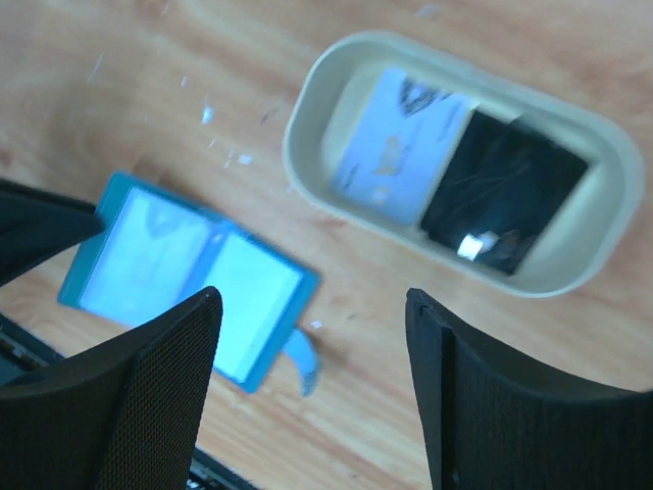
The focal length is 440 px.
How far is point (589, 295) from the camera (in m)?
0.280
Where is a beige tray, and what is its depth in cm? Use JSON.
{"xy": [564, 260], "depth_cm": 27.2}
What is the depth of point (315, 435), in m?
0.323
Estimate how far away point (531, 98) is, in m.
0.257
